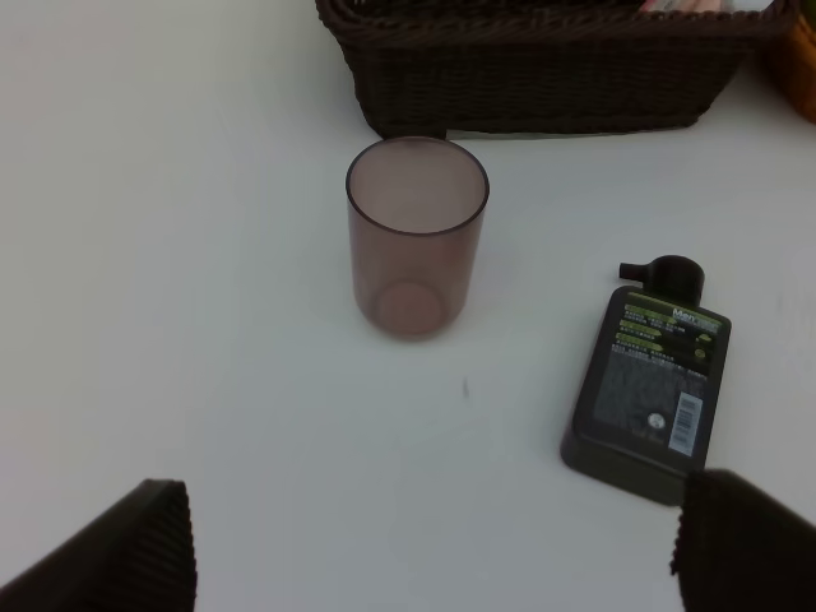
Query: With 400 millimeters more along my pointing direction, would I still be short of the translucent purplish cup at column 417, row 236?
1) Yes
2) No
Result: 2
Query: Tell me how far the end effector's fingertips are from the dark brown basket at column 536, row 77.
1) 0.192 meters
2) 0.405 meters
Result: 2
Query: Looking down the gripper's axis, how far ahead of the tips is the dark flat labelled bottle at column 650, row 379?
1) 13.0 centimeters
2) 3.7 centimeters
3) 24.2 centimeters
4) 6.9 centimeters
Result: 3
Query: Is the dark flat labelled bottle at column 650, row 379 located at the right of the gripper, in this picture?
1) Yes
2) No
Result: 1
